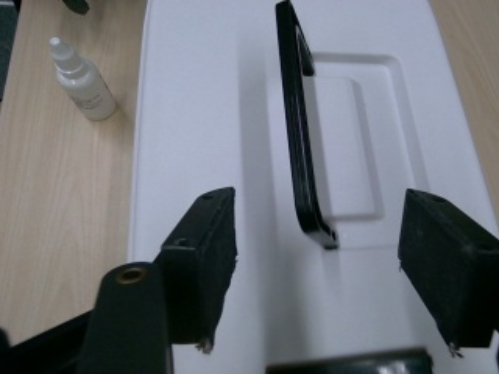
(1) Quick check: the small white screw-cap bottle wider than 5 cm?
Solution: no
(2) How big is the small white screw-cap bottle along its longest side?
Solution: 8.0 cm
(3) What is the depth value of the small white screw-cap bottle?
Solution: 26.0 cm
